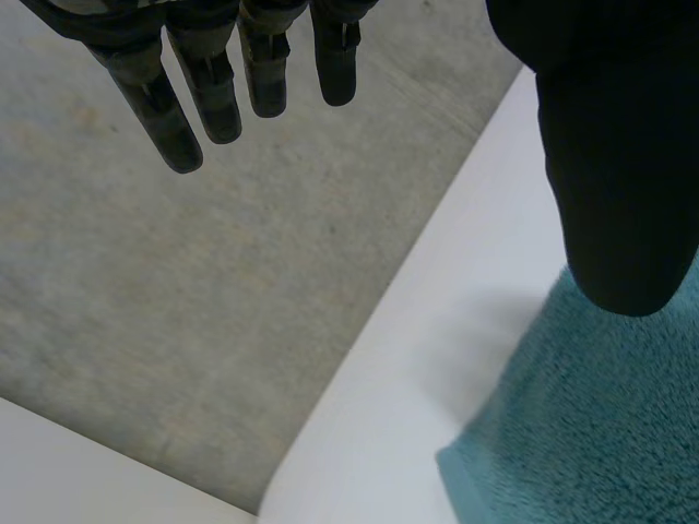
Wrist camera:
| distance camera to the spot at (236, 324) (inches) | 20.6 |
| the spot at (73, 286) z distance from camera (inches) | 19.2 |
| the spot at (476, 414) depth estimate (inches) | 10.3 |
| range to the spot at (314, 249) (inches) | 21.1 |
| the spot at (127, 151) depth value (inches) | 19.2 |
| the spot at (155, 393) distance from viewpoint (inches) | 20.2 |
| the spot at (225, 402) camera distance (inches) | 20.8 |
